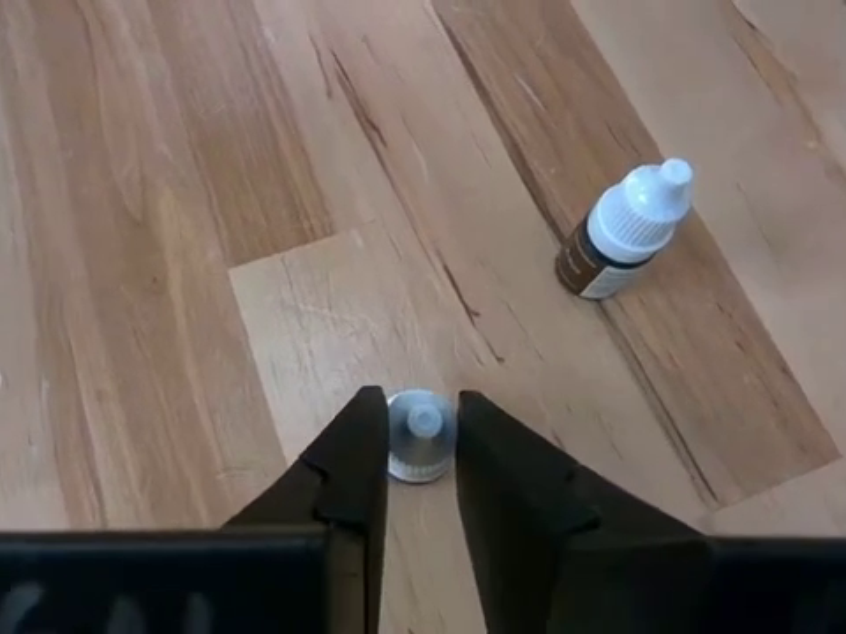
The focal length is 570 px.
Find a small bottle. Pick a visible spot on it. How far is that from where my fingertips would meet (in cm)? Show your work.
Where the fingertips would meet: pixel (434, 422), depth ≈ 11.0 cm
Small bottle: pixel (614, 243), depth ≈ 12.8 cm
Ahead = object depth - fingertip depth = 12.8 - 11.0 = 1.8 cm
Right of the fingertips ≈ 4.2 cm
Down from the fingertips ≈ -3.7 cm
Total distance = √(ahead² + right² + down²) = √(1.8² + 4.2² + (-3.7)²) = 5.9 cm
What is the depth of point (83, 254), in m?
0.156
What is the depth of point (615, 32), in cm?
18.4
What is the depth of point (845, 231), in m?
0.162
